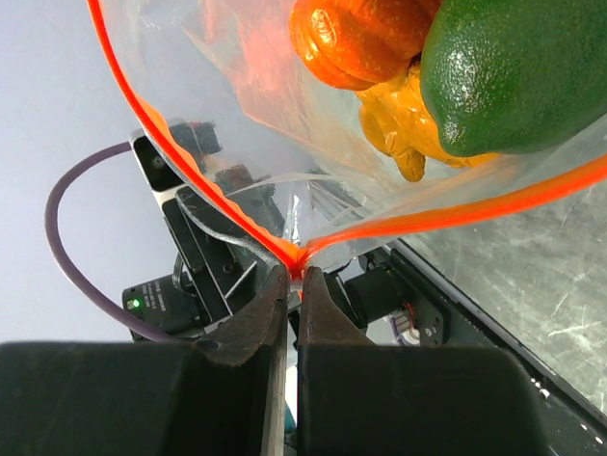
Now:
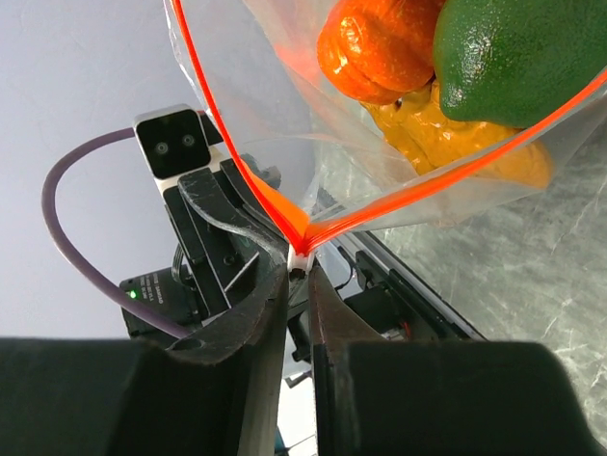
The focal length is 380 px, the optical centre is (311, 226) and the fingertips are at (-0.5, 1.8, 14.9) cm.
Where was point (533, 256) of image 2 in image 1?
[541, 230]
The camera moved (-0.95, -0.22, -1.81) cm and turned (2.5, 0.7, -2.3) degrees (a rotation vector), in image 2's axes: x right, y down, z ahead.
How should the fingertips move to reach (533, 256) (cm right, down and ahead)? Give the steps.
In image 1: (541, 230)
Lens distortion: small
With the camera's turn undone = (541, 230) rotated by (-2.5, -0.7, 2.3) degrees = (534, 256)
Disparity in x = 534 - 533 = 1 px, too small to triangulate
Depth by eye ~ 28.1 cm
Right of the camera ~ 16.6 cm
Down from the camera ~ 2.3 cm
From the fingertips = (right, down, depth) - fingertips = (16.6, 2.3, 28.1) - (-0.5, 1.8, 14.9) = (17.1, 0.5, 13.2) cm
If I closed now, would that point be between the fingertips? no
